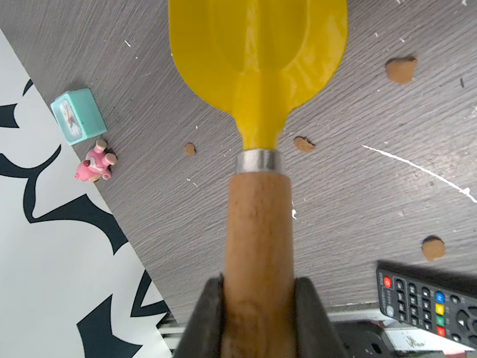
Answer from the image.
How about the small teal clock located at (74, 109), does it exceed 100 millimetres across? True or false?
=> False
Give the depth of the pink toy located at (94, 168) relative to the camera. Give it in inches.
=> Roughly 15.1 inches
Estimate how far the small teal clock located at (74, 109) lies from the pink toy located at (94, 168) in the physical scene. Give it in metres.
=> Roughly 0.080 metres
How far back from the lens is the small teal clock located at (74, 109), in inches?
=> Roughly 13.8 inches
